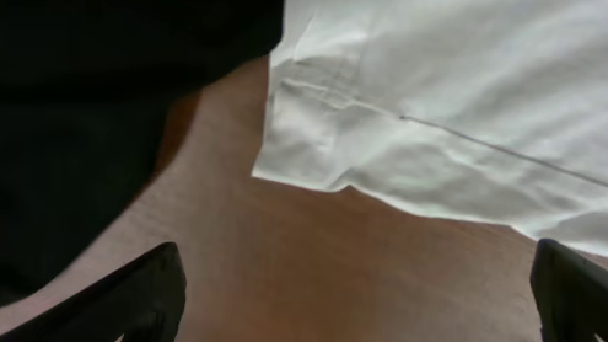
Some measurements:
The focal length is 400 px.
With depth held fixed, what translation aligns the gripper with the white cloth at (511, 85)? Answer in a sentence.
Slide 0.055 meters right and 0.020 meters up.
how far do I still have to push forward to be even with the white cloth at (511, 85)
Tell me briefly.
0.065 meters more.
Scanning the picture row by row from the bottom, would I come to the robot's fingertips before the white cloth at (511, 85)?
Yes.
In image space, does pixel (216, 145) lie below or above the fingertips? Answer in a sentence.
Pixel (216, 145) appears above the fingertips in the picture.
